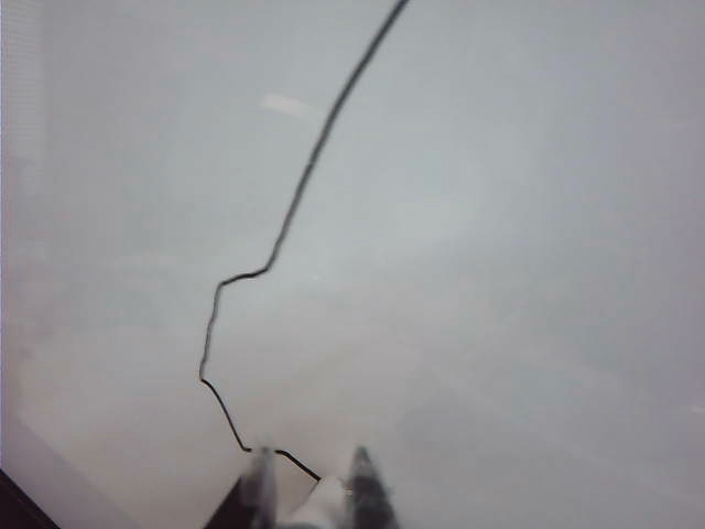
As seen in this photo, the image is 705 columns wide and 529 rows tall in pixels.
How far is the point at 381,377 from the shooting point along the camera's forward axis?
18.7 centimetres

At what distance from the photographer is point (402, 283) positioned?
0.18m

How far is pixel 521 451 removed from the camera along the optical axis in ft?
0.52

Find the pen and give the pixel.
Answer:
(322, 500)

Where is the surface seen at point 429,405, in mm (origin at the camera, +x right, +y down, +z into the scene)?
(25, 50, 175)

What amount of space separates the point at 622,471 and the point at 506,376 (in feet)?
0.13

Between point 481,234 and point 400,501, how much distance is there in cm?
10.6

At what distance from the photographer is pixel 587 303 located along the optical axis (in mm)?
141

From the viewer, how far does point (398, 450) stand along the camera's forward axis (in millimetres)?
186

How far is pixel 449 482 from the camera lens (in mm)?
174

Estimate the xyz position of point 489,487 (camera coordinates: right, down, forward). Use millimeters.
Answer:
(43, 74, 165)

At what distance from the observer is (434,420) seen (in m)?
0.17

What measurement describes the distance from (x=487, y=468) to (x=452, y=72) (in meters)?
0.13

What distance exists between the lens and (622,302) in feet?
0.45
